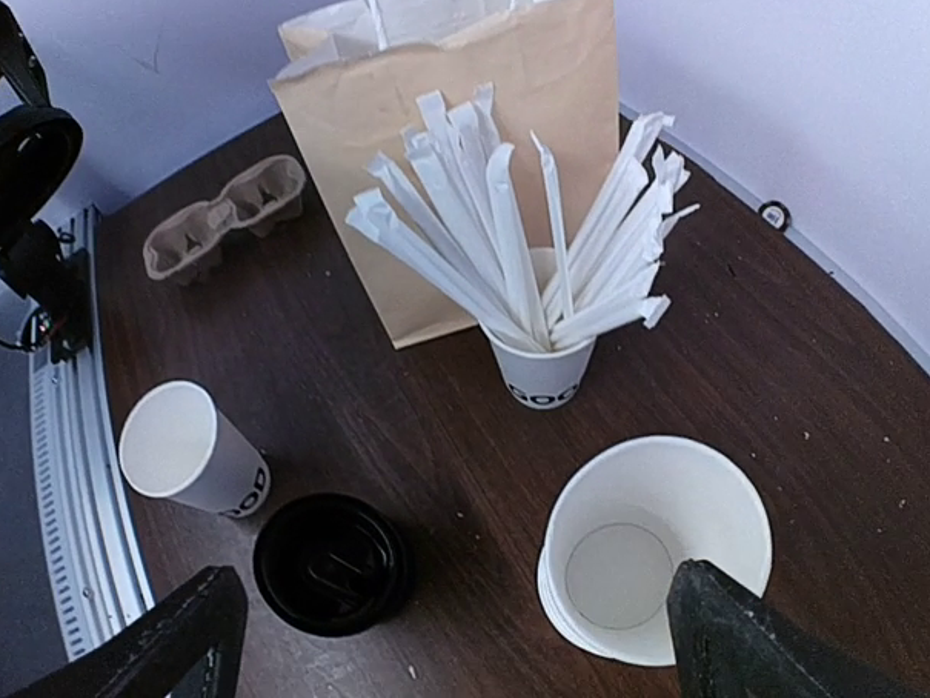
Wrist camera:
> to point at the brown paper bag at (346,94) how must the gripper move in left right and up down
6.0cm to the left, then 9.7cm up.
> What's the camera depth reading for the cup at (186,455)?
Approximately 32.7cm.
> Do you know how far the fingertips are from the lid at (334,568)?
Approximately 22.8cm.
> Is the cup at (186,455) on the left or right of the gripper as seen in the photo?
Left.
> How much reach is still needed along the approach axis to get level with the brown paper bag at (346,94)?
Approximately 23.4cm.
